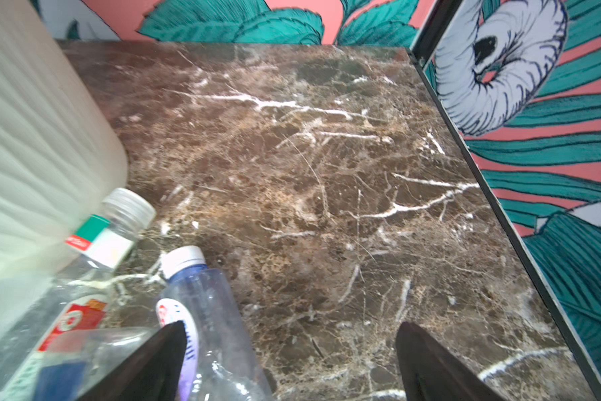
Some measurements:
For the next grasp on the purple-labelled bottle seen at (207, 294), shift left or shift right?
Left

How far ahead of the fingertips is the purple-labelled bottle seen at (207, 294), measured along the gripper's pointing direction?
5.9 cm

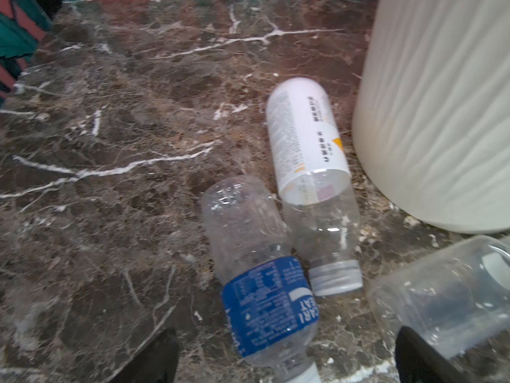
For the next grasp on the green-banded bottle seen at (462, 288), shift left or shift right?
Right

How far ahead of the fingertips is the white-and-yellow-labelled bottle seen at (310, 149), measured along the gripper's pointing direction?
13.6 cm

